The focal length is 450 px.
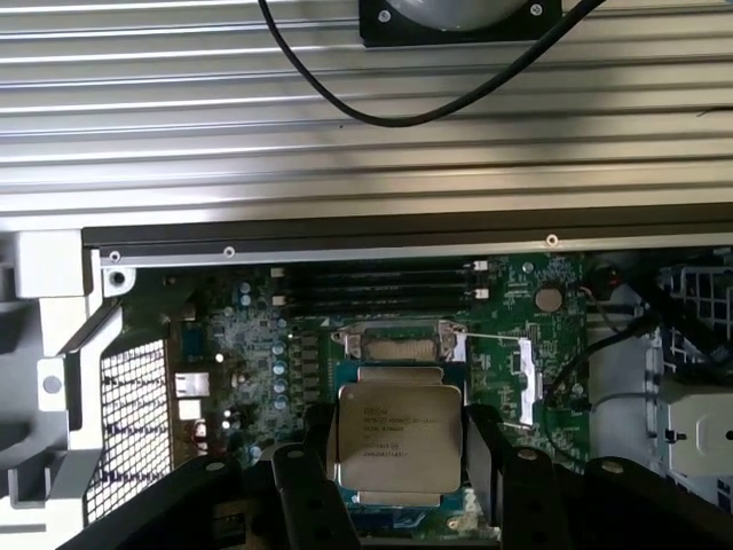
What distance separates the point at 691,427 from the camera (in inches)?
10.28

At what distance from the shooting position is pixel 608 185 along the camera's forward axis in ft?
1.19

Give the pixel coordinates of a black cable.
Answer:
(393, 122)

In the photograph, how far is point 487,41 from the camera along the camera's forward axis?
35.8cm

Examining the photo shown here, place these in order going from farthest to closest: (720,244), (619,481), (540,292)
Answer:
1. (540,292)
2. (720,244)
3. (619,481)

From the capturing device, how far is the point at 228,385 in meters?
0.35

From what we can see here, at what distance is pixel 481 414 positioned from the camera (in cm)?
13.5

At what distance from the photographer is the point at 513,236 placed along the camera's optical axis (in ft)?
0.63

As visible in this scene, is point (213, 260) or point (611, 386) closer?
point (213, 260)

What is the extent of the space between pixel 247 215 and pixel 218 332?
0.10 metres

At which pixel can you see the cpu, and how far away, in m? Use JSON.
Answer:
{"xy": [395, 441], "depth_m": 0.139}

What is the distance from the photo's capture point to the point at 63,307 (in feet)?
0.64

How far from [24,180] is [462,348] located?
0.37 meters

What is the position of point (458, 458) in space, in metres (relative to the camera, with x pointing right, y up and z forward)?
(0.028, -0.055, 0.138)

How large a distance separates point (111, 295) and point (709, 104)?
449 millimetres

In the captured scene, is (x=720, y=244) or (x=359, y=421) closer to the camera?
(x=359, y=421)

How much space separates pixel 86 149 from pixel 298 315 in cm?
22.1

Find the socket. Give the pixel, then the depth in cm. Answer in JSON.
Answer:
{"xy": [395, 343], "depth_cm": 34.1}

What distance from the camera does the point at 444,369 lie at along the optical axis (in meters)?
0.15

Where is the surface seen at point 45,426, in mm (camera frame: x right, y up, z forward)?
(-260, -119, 361)
